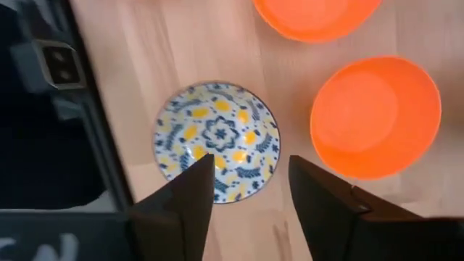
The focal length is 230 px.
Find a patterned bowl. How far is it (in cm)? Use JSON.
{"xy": [216, 120], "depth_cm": 26.1}
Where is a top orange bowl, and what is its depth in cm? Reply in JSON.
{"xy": [313, 21], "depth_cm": 24.0}
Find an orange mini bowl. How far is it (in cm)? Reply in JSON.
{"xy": [375, 112], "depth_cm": 25.9}
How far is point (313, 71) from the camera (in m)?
0.26
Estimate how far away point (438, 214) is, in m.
0.29
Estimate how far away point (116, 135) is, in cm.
29.0
